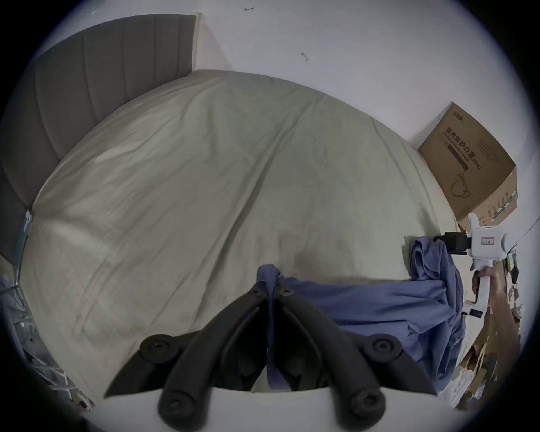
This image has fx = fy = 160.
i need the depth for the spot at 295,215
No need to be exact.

20 centimeters.

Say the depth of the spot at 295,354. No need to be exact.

6 centimeters, roughly.

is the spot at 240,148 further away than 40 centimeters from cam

No.

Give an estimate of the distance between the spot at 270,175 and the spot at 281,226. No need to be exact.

I get 8 centimeters.

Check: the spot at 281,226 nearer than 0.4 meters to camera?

Yes.

